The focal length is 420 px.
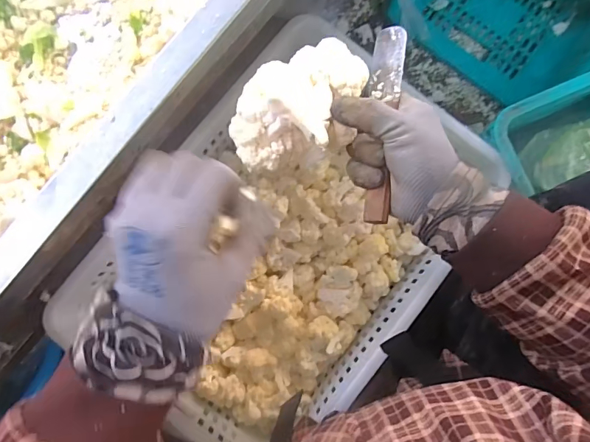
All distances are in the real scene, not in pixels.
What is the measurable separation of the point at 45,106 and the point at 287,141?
235 millimetres

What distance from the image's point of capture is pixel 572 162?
67.4 cm

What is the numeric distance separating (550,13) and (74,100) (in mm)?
963

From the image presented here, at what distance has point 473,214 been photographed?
298 mm

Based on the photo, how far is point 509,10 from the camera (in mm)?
885

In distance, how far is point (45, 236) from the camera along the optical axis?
1.047ft

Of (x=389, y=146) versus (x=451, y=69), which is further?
(x=451, y=69)

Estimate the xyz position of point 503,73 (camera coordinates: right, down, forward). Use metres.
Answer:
(0.447, -0.317, 0.895)

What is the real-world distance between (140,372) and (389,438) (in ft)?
0.510

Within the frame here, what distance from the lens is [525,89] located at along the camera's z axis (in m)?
0.898

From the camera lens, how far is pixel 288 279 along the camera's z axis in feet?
1.955

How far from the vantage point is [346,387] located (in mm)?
525

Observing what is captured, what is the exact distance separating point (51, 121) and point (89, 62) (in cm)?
7.1

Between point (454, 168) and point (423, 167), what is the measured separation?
22 millimetres

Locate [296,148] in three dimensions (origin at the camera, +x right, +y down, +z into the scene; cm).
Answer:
(0.2, -6.1, 35.1)

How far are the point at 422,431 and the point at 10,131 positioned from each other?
42.5cm

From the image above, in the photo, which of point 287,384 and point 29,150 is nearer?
point 29,150

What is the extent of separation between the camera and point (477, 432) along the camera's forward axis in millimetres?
228

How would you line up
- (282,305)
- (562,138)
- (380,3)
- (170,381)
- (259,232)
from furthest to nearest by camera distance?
(380,3) → (562,138) → (282,305) → (259,232) → (170,381)

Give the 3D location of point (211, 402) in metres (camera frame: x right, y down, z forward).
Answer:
(-0.121, 0.263, 0.603)

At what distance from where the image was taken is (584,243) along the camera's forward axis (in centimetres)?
29.0

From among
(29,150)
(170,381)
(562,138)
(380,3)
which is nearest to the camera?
(170,381)

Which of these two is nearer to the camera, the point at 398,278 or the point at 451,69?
the point at 398,278
